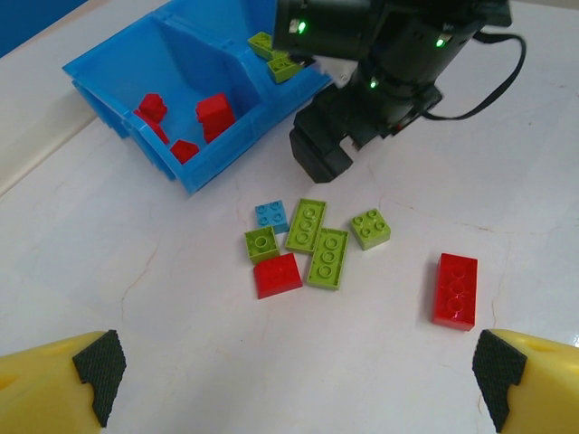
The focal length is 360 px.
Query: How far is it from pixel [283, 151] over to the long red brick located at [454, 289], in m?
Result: Just about 0.264 m.
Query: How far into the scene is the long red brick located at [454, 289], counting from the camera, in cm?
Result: 31.8 cm or so.
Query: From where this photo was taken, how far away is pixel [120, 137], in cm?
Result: 53.1 cm or so.
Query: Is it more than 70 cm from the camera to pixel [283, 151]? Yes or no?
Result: no
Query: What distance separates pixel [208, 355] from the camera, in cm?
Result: That's 34.1 cm.
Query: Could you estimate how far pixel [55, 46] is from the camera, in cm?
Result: That's 52.0 cm.
